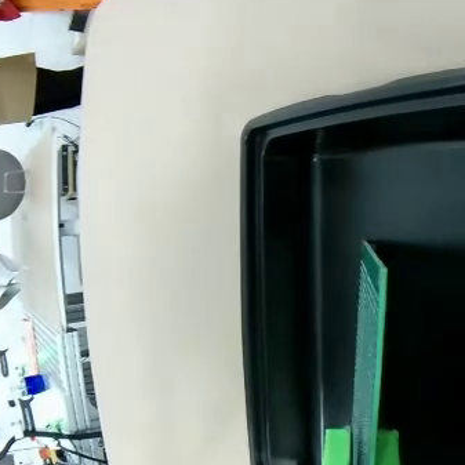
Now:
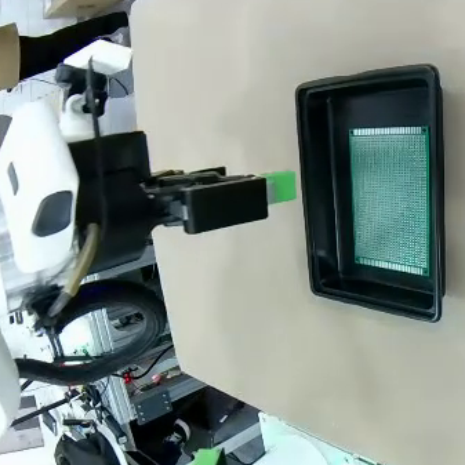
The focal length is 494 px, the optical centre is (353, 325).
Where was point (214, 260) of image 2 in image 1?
[147, 399]
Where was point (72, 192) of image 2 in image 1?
out of view
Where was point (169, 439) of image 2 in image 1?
out of view
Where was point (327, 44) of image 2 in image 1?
[325, 42]
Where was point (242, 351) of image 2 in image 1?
out of view
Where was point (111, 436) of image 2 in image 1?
out of view
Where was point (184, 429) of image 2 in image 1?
out of view
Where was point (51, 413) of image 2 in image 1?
out of view
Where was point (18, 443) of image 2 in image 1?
out of view
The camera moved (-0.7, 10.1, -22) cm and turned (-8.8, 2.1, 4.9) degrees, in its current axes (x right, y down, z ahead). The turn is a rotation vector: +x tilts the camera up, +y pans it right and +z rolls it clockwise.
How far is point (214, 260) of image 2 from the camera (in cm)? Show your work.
Same point in image 1: (147, 399)
Lens distortion: too large to triangulate
Depth ≈ 60.8 cm
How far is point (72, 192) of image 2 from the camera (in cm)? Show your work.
Same point in image 1: out of view, so can't triangulate
Depth ≈ 21.9 cm
